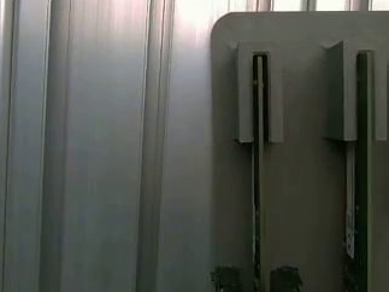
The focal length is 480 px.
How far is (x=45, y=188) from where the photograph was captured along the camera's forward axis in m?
0.197

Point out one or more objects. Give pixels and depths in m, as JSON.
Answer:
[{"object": "flat grey plastic holder", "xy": [307, 213], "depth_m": 0.185}, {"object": "thicker green expansion card", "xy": [358, 163], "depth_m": 0.166}, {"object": "ram", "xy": [258, 154], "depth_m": 0.162}]

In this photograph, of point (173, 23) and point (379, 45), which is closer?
point (379, 45)

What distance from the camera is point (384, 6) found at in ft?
0.611

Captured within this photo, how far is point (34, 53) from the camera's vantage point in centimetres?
19.3

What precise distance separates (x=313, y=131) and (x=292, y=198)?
0.027 meters

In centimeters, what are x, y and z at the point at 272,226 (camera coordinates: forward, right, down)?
(18.5, 3.1, 3.1)

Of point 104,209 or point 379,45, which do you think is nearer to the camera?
point 379,45

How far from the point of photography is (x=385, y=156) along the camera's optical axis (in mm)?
182

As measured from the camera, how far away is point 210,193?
0.192 m

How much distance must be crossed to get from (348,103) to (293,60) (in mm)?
32

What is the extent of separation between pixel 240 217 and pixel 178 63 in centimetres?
6.6

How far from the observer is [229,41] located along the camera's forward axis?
0.605 ft

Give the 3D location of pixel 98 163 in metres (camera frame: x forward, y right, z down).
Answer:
(0.195, -0.039, 0.007)

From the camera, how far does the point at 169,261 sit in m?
0.195

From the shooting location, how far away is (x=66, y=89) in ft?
0.637

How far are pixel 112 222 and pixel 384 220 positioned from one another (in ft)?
0.357
